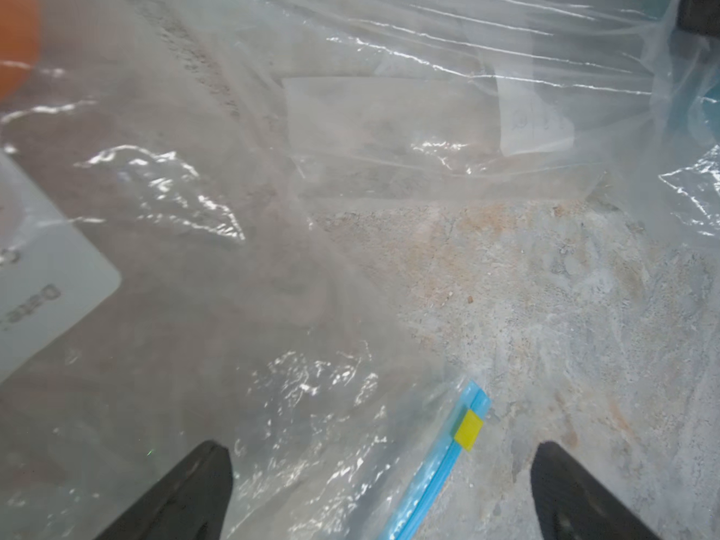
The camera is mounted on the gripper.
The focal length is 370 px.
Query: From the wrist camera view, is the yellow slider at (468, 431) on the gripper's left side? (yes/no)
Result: no
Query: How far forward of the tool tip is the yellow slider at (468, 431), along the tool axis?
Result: about 5.0 centimeters
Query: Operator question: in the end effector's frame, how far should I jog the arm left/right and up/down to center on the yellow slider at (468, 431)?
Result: 3.8 centimeters right; 6.2 centimeters down
